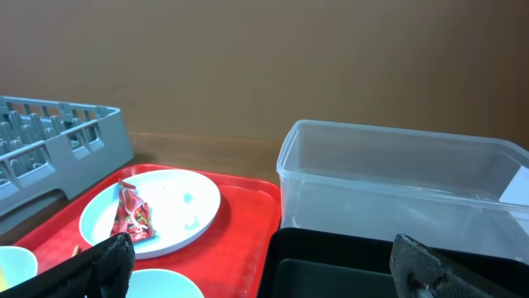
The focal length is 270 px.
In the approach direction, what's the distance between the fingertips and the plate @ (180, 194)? The gripper's remaining advance to be level with the plate @ (180, 194) is 284 mm.
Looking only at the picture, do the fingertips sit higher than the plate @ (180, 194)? No.
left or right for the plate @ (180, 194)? Compared with the jaws, the plate @ (180, 194) is off to the left.
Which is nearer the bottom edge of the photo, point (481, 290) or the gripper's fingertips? Point (481, 290) is nearer the bottom of the photo than the gripper's fingertips.
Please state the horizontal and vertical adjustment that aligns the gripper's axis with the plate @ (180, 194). In the gripper frame, pointing the fingers straight at the plate @ (180, 194) calls for a shift of 131 mm to the left and 171 mm down.
